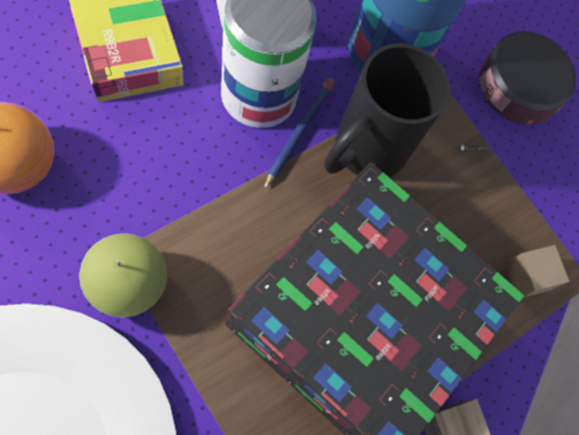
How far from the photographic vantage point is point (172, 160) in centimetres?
54.5

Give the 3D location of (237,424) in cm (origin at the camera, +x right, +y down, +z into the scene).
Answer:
(-3.8, 15.5, 47.9)

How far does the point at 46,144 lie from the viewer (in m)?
0.490

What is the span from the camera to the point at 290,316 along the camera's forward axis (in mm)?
448

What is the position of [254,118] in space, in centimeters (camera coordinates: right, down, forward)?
(-2.9, -8.3, 54.6)

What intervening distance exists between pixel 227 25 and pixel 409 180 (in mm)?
210

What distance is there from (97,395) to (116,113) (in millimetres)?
232

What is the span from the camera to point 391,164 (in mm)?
530

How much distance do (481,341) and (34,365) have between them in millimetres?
325

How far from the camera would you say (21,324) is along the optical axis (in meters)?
0.474

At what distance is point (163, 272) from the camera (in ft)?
1.545

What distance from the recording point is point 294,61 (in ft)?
1.555

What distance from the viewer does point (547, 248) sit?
52.2 centimetres
